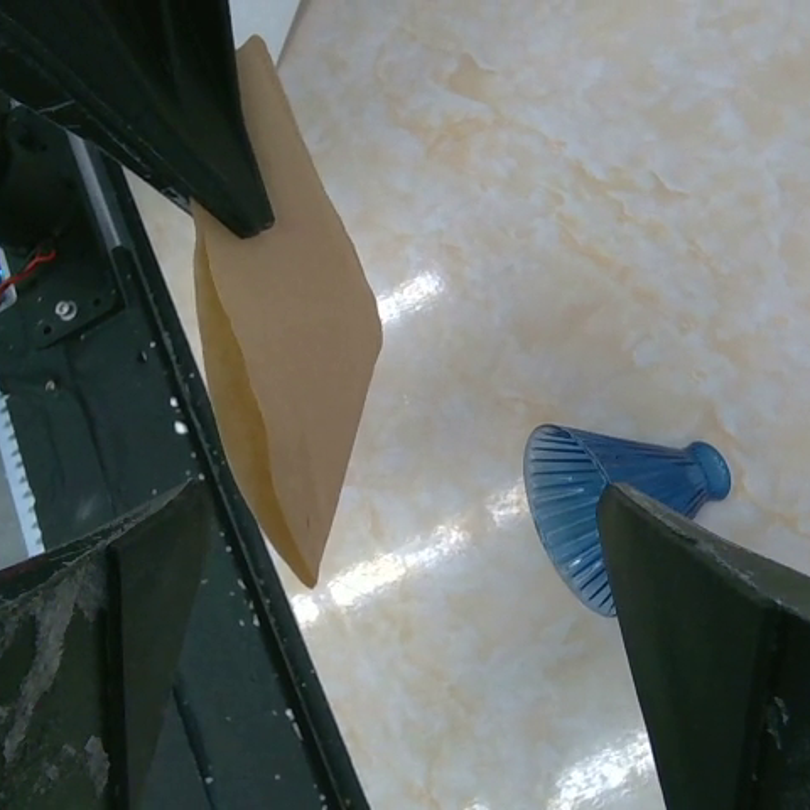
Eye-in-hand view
- How far the fingers are from the blue cone at (572, 464)? (in mm)
- 213 mm
